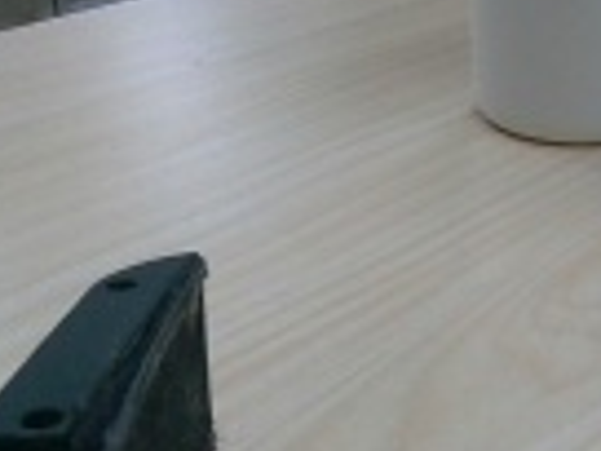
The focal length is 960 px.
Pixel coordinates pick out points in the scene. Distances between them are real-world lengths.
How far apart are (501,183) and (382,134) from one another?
0.053m

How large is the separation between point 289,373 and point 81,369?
0.451ft

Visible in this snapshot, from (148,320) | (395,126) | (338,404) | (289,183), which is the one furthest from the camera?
(395,126)

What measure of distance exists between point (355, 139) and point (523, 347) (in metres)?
0.128

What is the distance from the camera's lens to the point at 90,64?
41.1 cm

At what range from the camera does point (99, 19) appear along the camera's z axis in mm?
465

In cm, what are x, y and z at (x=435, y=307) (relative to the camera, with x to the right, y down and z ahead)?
(3.3, 2.0, 23.2)

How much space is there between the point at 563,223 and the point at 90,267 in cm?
12.9

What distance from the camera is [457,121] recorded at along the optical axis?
0.330 meters

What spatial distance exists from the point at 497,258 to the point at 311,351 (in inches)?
2.35

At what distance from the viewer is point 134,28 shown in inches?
17.86

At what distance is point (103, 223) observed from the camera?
0.285 metres

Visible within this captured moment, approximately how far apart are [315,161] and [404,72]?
3.29 inches

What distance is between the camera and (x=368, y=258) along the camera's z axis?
25.4cm

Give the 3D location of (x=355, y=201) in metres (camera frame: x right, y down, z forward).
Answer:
(0.017, -0.007, 0.283)

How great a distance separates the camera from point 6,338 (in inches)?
9.32

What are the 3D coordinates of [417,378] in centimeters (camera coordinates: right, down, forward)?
(2.6, 3.3, 20.8)

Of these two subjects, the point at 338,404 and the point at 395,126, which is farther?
the point at 395,126

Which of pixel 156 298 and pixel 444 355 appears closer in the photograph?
pixel 156 298

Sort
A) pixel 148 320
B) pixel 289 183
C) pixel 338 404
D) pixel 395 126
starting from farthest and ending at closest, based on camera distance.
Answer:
pixel 395 126, pixel 289 183, pixel 338 404, pixel 148 320

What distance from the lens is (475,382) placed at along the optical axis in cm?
20.5

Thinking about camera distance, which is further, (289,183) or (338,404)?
(289,183)

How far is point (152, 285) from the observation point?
95mm
